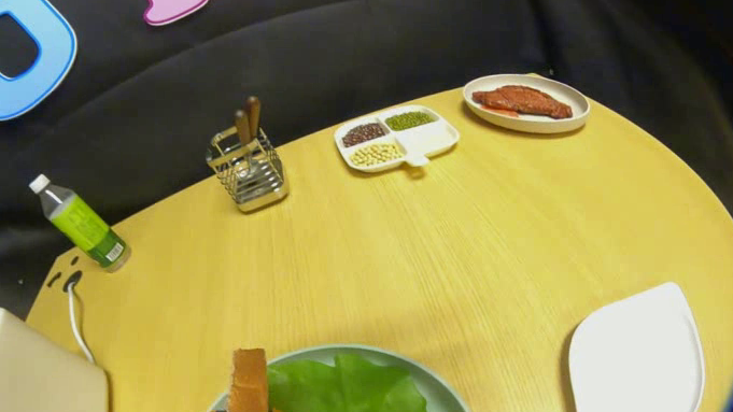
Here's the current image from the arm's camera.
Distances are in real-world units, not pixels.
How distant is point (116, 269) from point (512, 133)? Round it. 62 centimeters
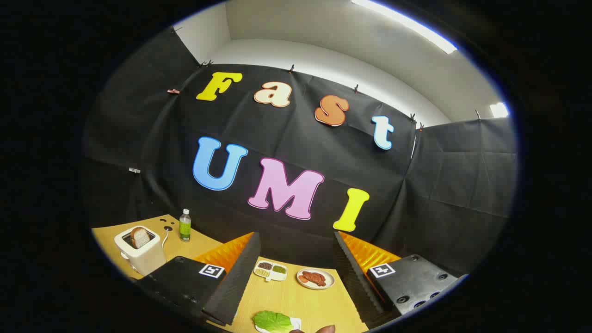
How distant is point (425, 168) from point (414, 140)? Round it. 29 centimeters
